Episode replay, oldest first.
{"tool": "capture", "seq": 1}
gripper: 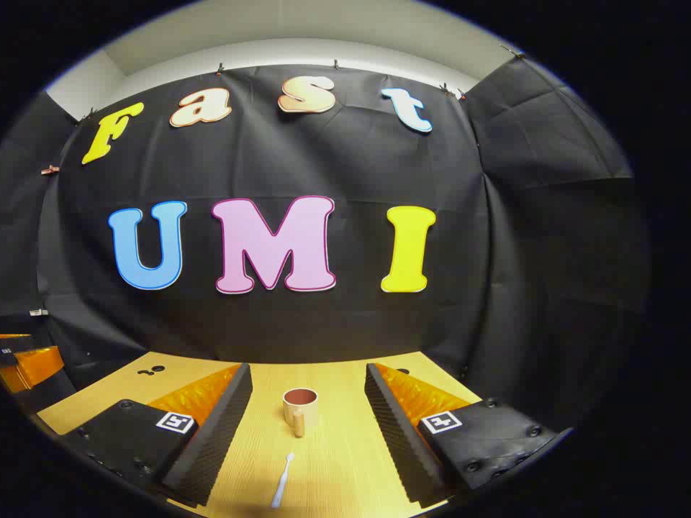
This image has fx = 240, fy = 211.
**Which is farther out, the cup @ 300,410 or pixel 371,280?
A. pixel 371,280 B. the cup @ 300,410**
A

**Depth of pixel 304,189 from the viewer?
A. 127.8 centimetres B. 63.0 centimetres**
B

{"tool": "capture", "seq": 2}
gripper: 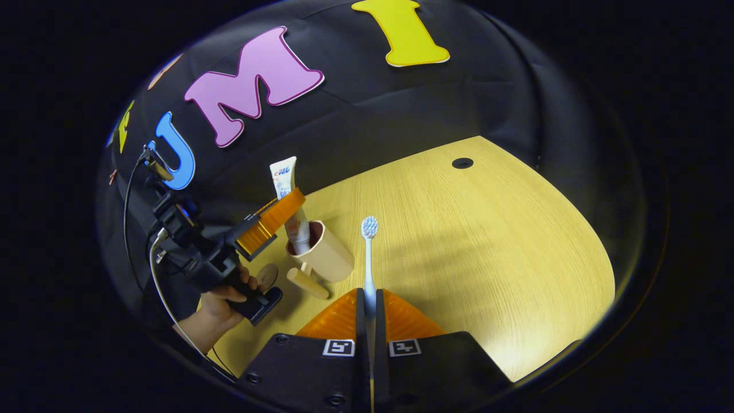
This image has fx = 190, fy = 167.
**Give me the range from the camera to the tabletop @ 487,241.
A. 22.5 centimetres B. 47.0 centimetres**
A

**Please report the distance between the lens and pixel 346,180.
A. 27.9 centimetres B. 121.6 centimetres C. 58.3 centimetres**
C

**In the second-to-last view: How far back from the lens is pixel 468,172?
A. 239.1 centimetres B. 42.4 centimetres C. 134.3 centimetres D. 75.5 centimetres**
D

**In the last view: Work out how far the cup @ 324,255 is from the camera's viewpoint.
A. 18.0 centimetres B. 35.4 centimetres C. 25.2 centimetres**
C

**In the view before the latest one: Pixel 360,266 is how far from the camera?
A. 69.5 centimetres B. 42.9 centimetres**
A

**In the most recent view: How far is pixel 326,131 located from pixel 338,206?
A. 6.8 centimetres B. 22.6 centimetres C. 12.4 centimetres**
B

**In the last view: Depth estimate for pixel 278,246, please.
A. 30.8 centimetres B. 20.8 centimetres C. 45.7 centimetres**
C

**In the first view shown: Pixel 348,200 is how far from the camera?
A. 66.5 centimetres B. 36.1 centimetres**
A

